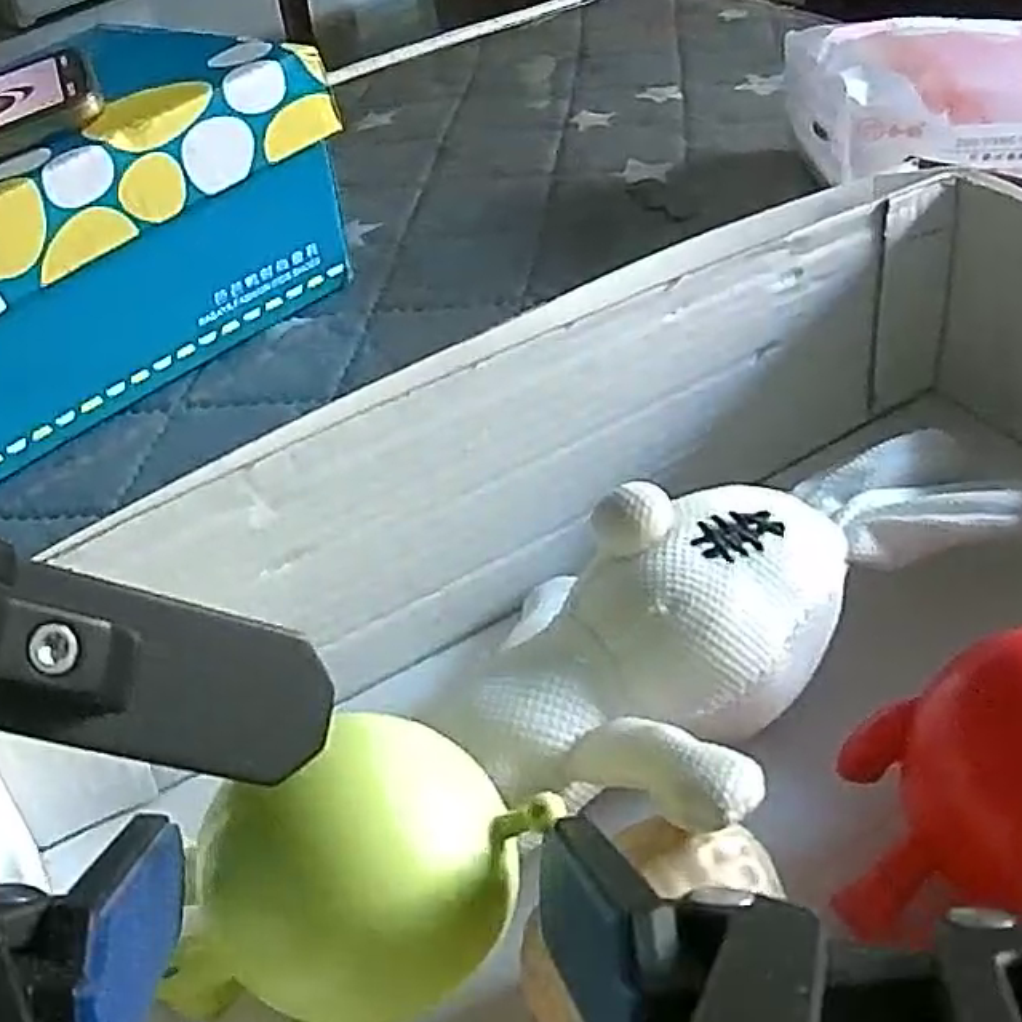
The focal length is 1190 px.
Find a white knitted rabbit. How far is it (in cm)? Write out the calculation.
Position in the image: (696, 616)
Opposite edges: (630, 483), (811, 675)
Apparent span = √((811 - 630)² + (675 - 483)²) = 264 px
Physical span ≈ 4.9 cm
Depth = focal length × physical span / apparent span = 1190 × 4.9 / 264 = 22.1 cm
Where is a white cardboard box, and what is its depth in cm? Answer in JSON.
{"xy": [520, 424], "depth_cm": 24.7}
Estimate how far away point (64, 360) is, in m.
0.36
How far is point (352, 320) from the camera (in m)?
0.40
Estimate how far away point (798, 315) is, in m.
0.27
